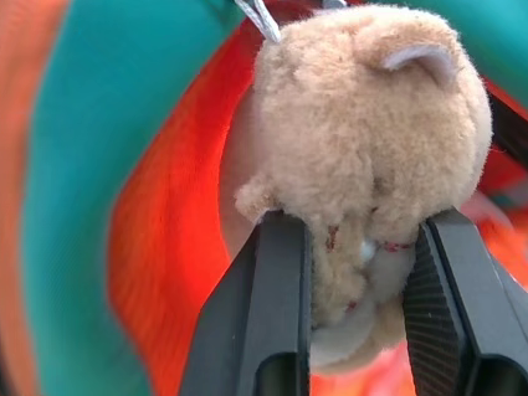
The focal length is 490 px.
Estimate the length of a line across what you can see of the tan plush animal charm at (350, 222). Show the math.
Real size ≈ 6.8 cm
Opposite edges: (322, 372), (392, 5)
Size in pixels = √((392 - 322)² + (372 - 5)²) = 374 px
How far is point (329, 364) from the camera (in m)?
0.09
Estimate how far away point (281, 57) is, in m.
0.08
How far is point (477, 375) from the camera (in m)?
0.06
